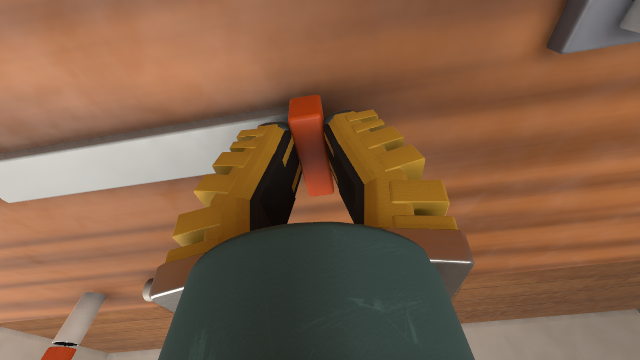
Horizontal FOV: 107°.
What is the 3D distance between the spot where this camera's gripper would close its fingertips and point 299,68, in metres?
0.048

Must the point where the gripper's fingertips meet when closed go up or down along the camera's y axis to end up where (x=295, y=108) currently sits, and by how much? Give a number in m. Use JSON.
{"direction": "up", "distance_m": 0.022}

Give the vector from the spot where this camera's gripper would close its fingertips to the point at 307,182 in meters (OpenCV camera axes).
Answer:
(-0.003, 0.013, 0.018)

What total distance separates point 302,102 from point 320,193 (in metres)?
0.054

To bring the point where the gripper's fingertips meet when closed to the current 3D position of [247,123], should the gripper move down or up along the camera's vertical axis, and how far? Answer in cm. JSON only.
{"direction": "up", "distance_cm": 2.0}

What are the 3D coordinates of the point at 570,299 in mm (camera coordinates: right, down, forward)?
(3062, 1461, 2899)

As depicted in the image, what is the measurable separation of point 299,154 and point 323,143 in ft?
0.045

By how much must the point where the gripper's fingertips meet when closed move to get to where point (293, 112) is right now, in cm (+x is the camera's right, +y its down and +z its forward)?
(-0.8, -2.0, -0.7)

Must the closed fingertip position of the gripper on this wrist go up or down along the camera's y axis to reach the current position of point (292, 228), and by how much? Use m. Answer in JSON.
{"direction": "down", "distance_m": 0.021}

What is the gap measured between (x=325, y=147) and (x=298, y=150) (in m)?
0.014

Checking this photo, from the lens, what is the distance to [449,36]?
11.8 centimetres

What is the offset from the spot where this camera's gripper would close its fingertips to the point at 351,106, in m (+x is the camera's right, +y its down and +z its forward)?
(0.023, -0.032, 0.024)

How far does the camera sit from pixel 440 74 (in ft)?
0.429

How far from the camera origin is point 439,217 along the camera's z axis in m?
0.062

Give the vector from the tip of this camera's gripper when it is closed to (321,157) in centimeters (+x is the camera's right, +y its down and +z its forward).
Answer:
(0.5, 0.0, 0.5)

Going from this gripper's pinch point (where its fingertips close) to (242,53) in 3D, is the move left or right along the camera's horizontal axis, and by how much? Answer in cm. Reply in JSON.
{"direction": "left", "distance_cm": 3.5}

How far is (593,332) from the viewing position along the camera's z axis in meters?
3.205

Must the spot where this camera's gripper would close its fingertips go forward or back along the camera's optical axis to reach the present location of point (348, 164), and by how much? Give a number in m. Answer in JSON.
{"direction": "back", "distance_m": 0.031}

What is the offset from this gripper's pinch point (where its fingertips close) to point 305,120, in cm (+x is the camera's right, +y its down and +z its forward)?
(-0.3, -1.5, -1.0)

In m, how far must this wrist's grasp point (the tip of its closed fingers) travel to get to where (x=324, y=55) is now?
0.052
